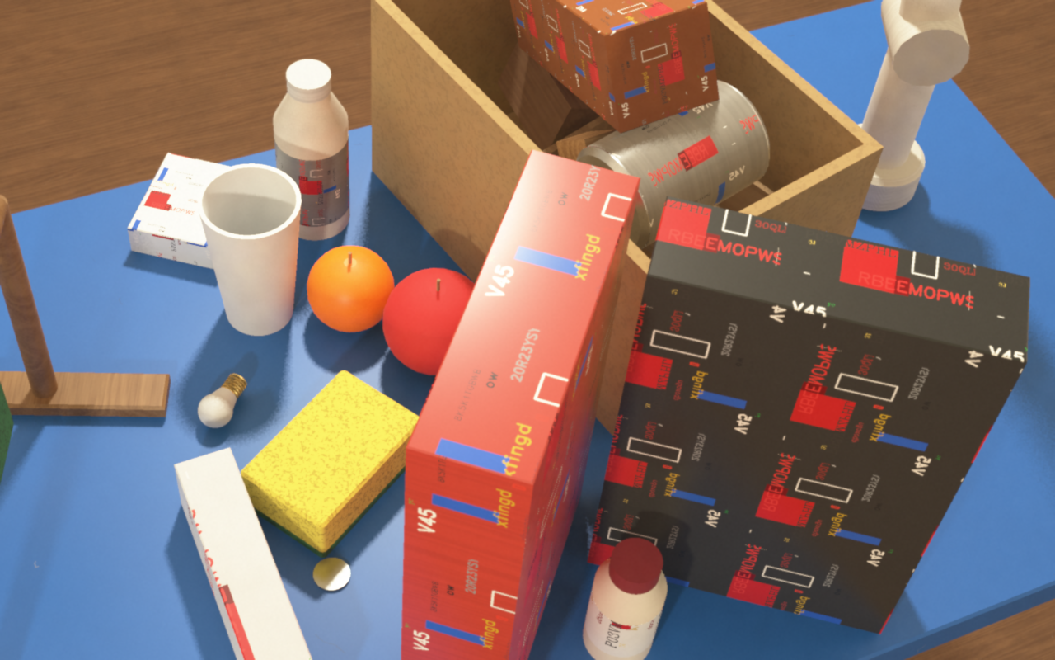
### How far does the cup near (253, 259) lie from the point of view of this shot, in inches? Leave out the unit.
39.7

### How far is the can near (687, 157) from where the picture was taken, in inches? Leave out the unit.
38.1

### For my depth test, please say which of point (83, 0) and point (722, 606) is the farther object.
point (83, 0)

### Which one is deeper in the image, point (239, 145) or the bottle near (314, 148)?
point (239, 145)

